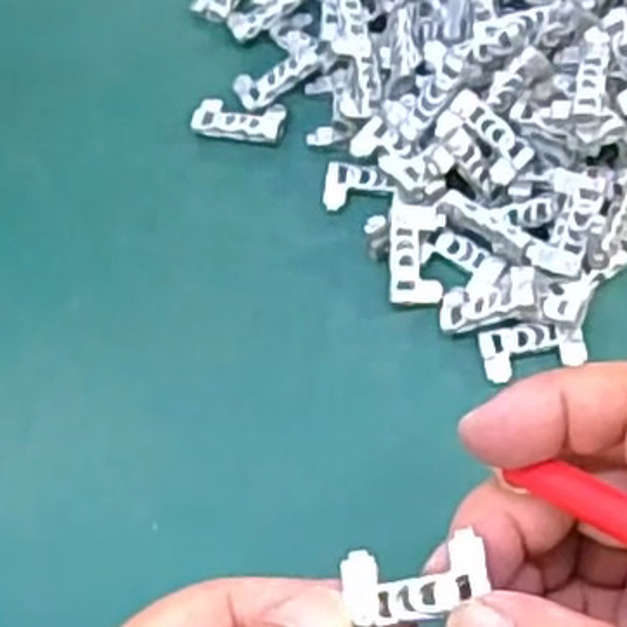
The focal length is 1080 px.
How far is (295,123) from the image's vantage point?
369mm

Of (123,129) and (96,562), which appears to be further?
(123,129)

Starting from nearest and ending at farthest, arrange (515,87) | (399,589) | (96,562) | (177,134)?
(399,589) < (96,562) < (515,87) < (177,134)

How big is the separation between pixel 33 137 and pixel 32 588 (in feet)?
0.54

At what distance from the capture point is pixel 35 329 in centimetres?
34.4

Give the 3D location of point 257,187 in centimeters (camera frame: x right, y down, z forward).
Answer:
(-1.8, -4.1, 36.0)

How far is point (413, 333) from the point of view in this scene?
0.32m

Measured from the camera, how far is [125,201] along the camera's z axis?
365mm

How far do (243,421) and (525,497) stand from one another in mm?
117

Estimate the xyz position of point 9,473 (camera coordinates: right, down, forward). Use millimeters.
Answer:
(-87, 46, 319)

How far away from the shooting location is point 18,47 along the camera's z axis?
0.41 meters

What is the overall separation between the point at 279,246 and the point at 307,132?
46 mm

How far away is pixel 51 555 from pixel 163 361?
65 millimetres

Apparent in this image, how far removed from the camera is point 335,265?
1.114 feet

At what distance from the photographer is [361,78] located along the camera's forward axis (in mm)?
356

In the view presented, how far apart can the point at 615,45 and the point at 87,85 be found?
0.611 ft

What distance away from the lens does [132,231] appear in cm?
35.8

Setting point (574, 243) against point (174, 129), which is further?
point (174, 129)

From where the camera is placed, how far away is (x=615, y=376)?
0.21 metres

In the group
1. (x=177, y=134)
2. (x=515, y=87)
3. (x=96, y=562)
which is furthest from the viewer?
(x=177, y=134)

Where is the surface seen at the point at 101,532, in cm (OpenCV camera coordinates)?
(-5.9, 6.1, 30.5)

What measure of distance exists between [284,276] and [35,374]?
8.1 cm

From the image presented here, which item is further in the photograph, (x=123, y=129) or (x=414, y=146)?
(x=123, y=129)
